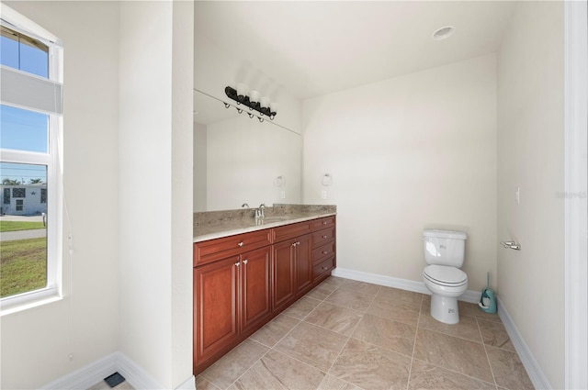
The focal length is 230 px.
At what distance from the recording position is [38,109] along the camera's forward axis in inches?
49.1

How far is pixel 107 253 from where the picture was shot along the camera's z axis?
1.51m

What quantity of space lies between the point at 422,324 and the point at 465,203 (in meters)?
1.35

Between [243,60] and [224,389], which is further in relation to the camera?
[243,60]

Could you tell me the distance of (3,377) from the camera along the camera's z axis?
3.75ft

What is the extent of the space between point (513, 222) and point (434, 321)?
109 cm

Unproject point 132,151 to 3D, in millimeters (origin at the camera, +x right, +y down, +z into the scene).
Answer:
(-1042, -279, 1460)

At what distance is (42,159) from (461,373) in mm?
2923

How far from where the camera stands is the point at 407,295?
2598 mm

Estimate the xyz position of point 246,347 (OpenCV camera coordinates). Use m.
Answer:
(-0.37, 1.18, 1.75)

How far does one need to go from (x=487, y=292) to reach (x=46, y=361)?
11.2 feet

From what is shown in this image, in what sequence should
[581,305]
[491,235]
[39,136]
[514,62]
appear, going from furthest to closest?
[491,235]
[514,62]
[39,136]
[581,305]

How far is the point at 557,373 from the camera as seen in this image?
3.84 feet

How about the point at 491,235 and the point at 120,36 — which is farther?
the point at 491,235

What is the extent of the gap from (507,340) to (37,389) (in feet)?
10.4

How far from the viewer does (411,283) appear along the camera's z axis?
2.71m

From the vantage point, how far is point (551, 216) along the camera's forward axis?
1.23 m

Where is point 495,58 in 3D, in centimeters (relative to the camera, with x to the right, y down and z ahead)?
(208, -141, 233)

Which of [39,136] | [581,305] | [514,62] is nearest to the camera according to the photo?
[581,305]

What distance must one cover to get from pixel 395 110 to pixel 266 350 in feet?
9.47

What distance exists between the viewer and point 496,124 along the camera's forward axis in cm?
232

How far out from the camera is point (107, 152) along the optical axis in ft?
4.91

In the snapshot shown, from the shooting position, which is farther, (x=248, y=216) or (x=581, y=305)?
(x=248, y=216)
